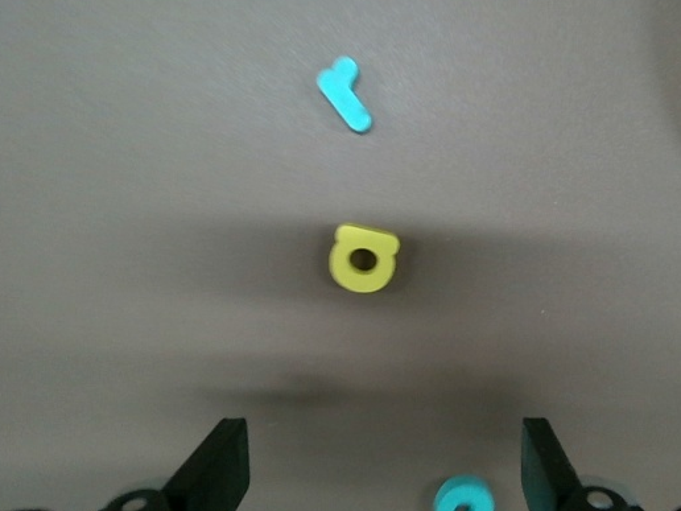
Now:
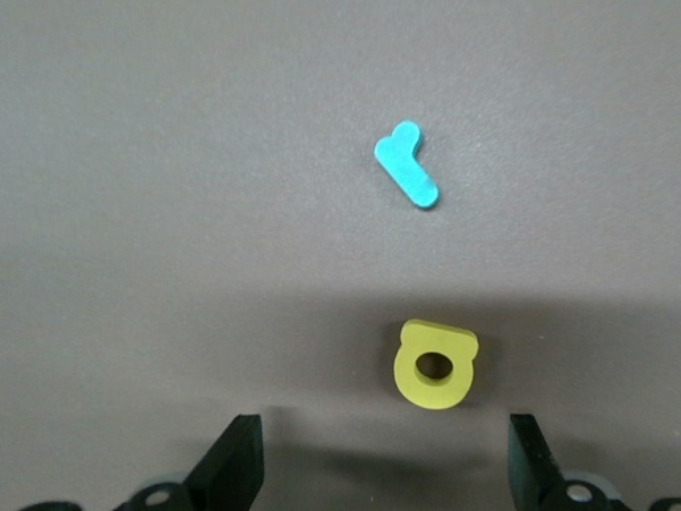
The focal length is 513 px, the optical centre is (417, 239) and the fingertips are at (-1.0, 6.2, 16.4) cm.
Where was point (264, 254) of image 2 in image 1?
[219, 164]
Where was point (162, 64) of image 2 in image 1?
out of view
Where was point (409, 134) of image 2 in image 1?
[347, 67]
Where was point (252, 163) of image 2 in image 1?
[208, 84]
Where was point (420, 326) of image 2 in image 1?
[352, 228]
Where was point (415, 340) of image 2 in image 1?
[348, 239]
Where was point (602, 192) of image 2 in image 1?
[501, 126]
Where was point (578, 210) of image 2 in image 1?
[481, 140]
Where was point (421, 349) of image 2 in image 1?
[353, 246]
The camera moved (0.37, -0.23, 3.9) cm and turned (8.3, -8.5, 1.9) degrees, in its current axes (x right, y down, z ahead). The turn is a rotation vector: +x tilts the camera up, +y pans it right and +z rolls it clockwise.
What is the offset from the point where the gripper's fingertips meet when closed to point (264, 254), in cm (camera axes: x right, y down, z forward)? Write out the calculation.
Same point in image 1: (219, 164)
Lens distortion: small
Without the rotation = (219, 164) rotated by (-8.3, 8.5, -1.9) degrees = (303, 246)
Shift in x = 303 − 264 = 39 px
Pixels from centre = 303 − 417 = -114 px
Depth = (focal length × move right − pixels from centre × move ahead) / shift = (513 × 0.37 − (-114) × 3.9) / 39 = (189.81 − (-444.6)) / 39 = 634.41 / 39 = 16.3 cm
Right of the camera = (x − centre x) × depth / focal length = (264 − 417) × 16.3 / 513 = -4.9 cm
Down from the camera = (y − centre y) × depth / focal length = (254 − 239) × 16.3 / 513 = 0.5 cm
Offset = (right, down, depth) − fingertips = (-4.9, 0.5, 16.3) − (-1.0, 6.2, 16.4) = (-3.9, -5.7, -0.1) cm
Would closing now pinch that exact spot? no
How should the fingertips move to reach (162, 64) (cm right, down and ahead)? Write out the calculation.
Same point in image 1: out of view, so can't triangulate
Depth ≈ 16.9 cm
Right of the camera = (x − centre x) × depth / focal length = (162 − 417) × 16.9 / 513 = -8.4 cm
Down from the camera = (y − centre y) × depth / focal length = (64 − 239) × 16.9 / 513 = -5.8 cm
Offset = (right, down, depth) − fingertips = (-8.4, -5.8, 16.9) − (-1.0, 6.2, 16.4) = (-7.4, -12.0, 0.5) cm
Would closing now pinch that exact spot? no
